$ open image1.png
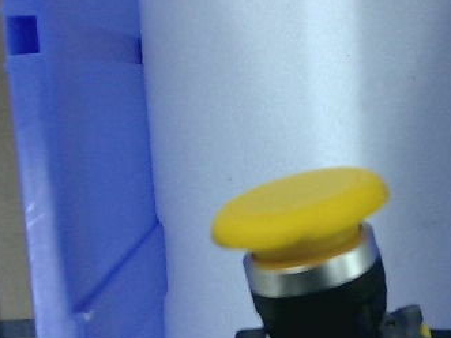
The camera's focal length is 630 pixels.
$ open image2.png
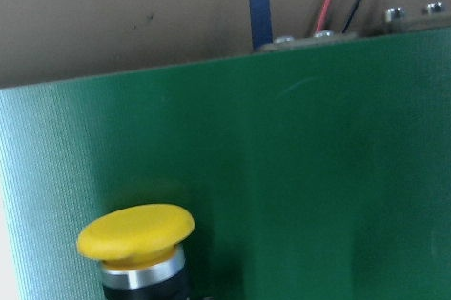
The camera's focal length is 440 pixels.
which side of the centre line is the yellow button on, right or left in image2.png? left
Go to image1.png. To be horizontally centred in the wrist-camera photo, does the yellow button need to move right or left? left
